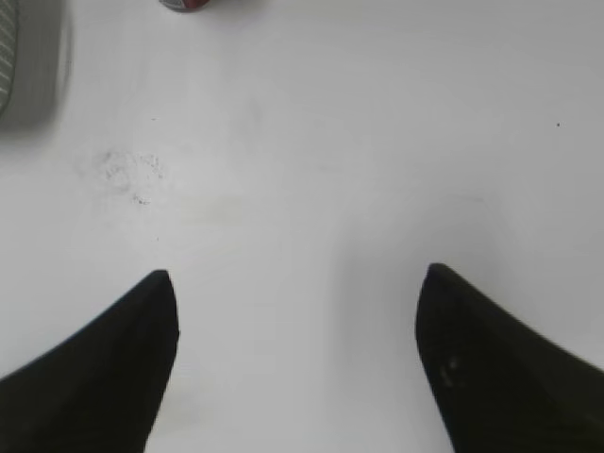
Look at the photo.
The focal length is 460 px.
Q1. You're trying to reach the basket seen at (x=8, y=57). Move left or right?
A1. left

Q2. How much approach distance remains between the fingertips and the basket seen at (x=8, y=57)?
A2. 24.7cm

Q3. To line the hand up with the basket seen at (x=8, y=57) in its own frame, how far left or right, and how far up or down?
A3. 19.9cm to the left, 3.5cm up

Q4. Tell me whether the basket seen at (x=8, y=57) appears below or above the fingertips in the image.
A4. above

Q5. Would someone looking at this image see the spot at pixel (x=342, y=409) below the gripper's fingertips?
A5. yes

